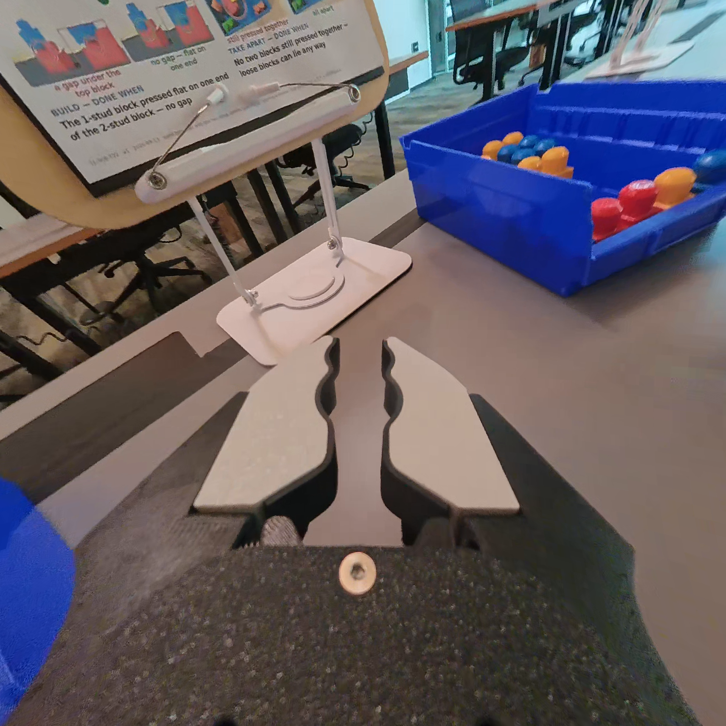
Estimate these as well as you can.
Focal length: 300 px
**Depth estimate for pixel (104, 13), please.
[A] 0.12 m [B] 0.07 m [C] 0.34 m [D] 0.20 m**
D

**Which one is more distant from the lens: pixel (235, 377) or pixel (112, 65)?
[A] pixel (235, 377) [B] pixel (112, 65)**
A

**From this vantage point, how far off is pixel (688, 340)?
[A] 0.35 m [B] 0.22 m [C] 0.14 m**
B

